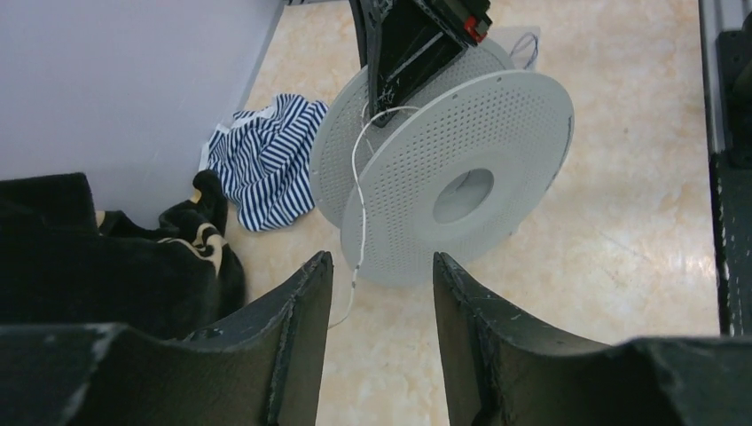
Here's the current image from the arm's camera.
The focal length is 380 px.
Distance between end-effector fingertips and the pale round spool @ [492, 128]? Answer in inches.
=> Approx. 5.5 inches
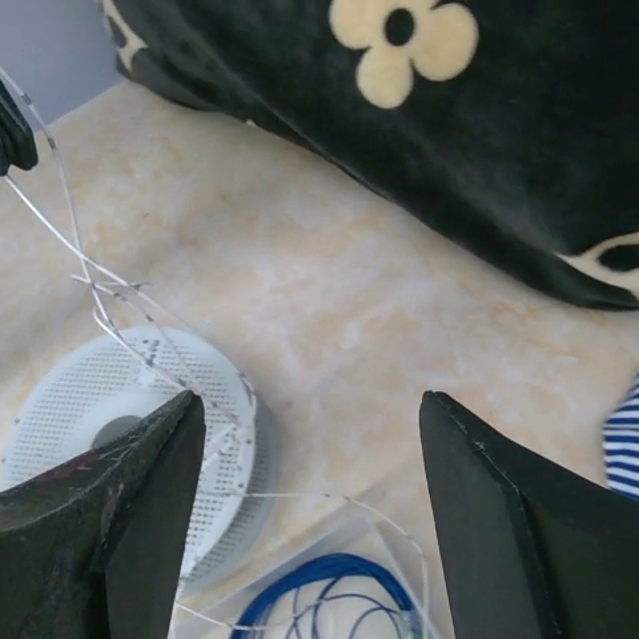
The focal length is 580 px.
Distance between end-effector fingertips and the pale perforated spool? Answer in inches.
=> Approx. 13.4 inches
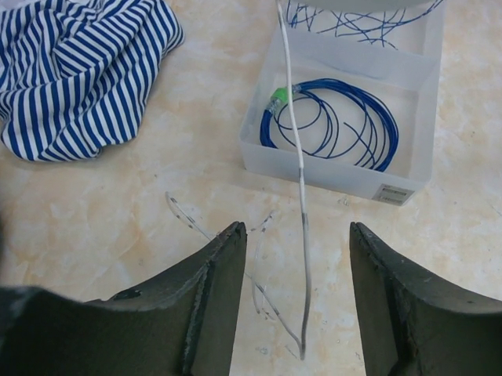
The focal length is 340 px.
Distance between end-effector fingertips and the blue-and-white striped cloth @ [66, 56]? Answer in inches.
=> Approx. 13.3 inches
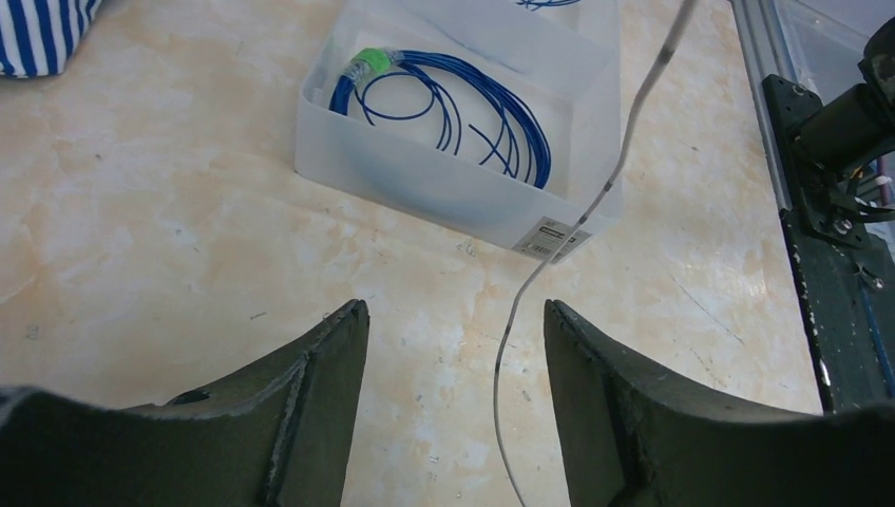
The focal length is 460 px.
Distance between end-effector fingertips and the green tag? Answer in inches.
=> Approx. 7.9 inches
